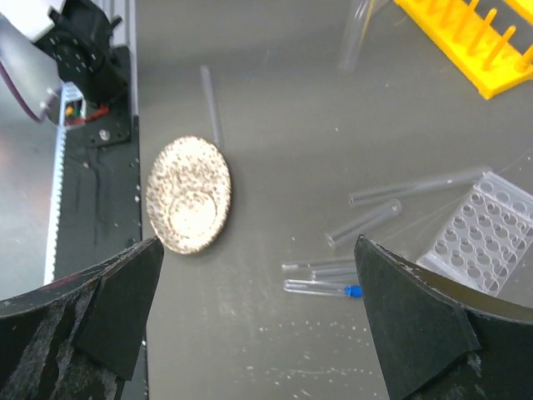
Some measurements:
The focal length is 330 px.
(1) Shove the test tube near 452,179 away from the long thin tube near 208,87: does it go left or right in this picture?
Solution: right
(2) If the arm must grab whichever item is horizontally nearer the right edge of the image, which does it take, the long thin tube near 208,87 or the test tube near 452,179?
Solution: the test tube
